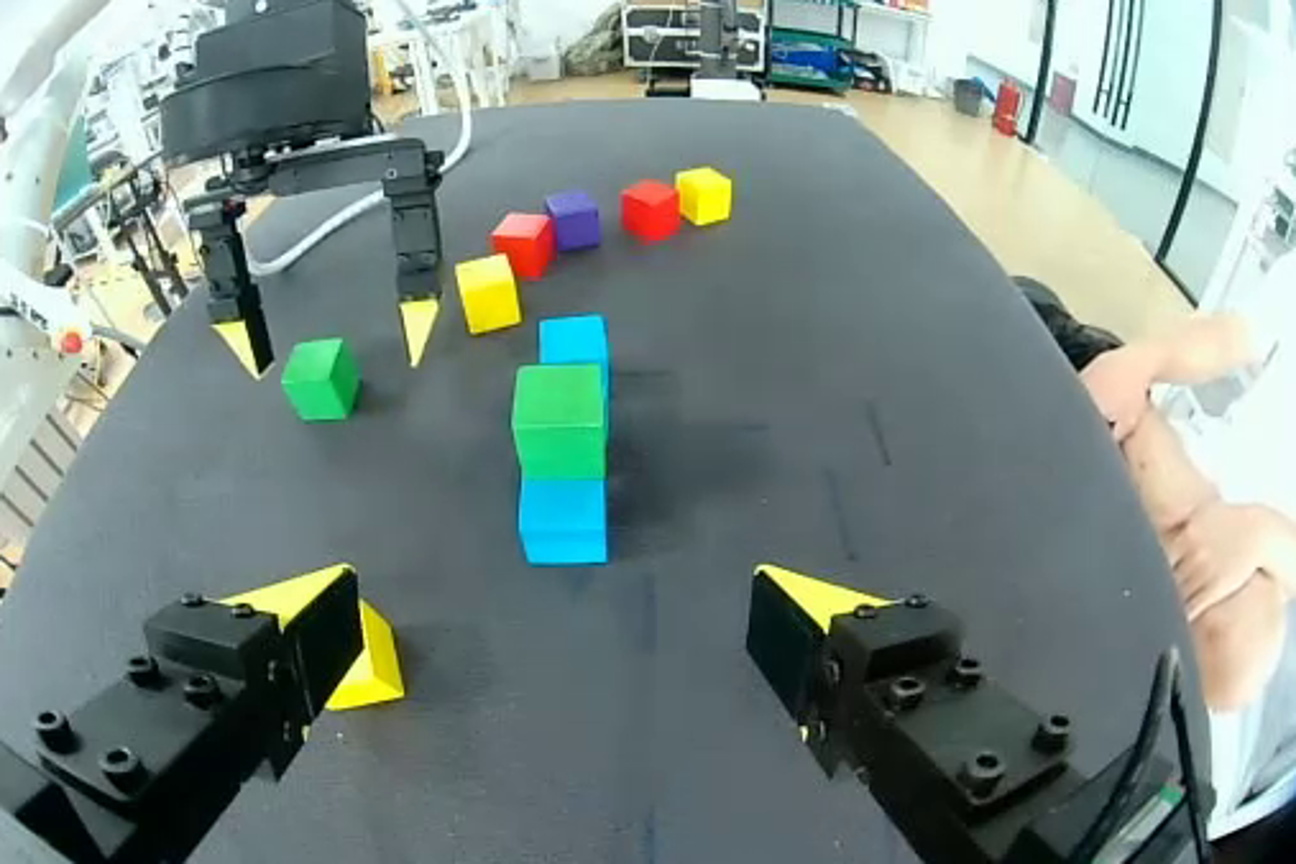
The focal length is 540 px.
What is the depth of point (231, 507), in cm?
22.8
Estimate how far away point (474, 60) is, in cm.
272.7
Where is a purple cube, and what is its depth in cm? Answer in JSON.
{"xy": [571, 210], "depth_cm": 33.9}
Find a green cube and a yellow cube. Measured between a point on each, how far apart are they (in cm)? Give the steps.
Green cube: pixel (561, 417), depth: about 17.6 cm
Yellow cube: pixel (486, 282), depth: about 28.8 cm
Offset in the image plane: about 7.9 cm
Depth offset = 28.8 - 17.6 = 11.2 cm
Distance = sqrt(offset in the image plane^2 + depth offset^2) = sqrt(7.9^2 + 11.2^2) = 13.7 cm
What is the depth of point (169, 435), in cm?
26.7
